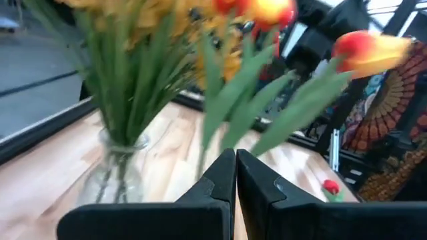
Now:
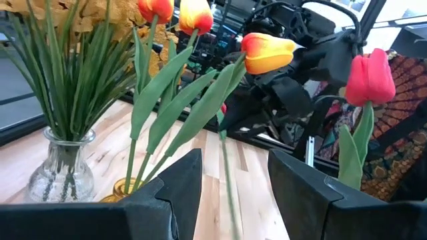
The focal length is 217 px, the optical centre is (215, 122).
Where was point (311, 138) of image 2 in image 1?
[335, 131]
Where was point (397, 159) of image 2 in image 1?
[410, 149]
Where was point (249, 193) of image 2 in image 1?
hidden
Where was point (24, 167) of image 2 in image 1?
[64, 167]
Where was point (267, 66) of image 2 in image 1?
[368, 70]
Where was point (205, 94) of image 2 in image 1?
[300, 102]
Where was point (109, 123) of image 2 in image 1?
hidden
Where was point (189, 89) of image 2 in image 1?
[267, 92]
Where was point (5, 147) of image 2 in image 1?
[41, 145]
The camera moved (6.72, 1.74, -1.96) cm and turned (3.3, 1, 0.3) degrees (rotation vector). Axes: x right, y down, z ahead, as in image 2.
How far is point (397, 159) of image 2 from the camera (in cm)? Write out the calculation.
Same point in image 1: (410, 149)
Lens distortion: small
Without the rotation = (410, 149) rotated by (-3.3, -1, -0.3) degrees = (405, 160)
Shift in x = 405 - 397 = 8 px, too small to triangulate
Depth by eye ≈ 210.6 cm
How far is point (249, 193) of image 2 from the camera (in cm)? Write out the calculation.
Same point in image 1: hidden, so can't triangulate
Depth by eye ≈ 51.6 cm
